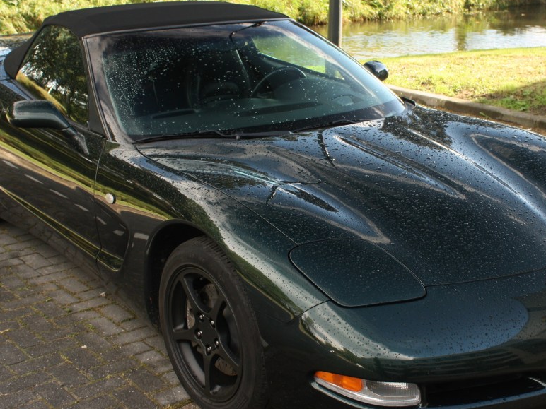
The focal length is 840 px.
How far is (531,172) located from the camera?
3.67 m

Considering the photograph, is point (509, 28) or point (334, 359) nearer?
point (334, 359)

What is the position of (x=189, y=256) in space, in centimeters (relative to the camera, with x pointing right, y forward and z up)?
(-33, 327, -20)

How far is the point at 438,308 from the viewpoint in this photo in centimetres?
278

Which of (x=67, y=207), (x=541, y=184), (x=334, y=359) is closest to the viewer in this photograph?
(x=334, y=359)

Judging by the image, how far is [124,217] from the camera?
12.2ft

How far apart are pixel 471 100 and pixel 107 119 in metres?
5.44

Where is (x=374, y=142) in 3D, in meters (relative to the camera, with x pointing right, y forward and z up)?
(0.47, 3.88, 0.29)

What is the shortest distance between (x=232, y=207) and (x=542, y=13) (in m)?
20.9

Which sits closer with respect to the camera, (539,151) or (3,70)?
(539,151)

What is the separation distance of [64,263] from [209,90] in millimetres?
1604

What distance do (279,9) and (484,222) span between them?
1740 cm

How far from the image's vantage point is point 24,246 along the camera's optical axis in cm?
532

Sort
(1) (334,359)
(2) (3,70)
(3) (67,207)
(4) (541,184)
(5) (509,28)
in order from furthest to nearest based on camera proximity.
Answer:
(5) (509,28), (2) (3,70), (3) (67,207), (4) (541,184), (1) (334,359)

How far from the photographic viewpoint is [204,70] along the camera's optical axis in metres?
4.21

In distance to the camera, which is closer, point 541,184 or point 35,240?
point 541,184

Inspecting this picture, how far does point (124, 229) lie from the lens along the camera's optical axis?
3735 mm

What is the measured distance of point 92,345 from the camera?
4.02m

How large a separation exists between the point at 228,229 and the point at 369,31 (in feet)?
55.2

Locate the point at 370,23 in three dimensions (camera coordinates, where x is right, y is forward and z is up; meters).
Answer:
(2.46, 20.89, 4.55)

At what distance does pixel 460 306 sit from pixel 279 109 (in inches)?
66.7

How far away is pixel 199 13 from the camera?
4.62 meters

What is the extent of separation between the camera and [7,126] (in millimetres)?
4790
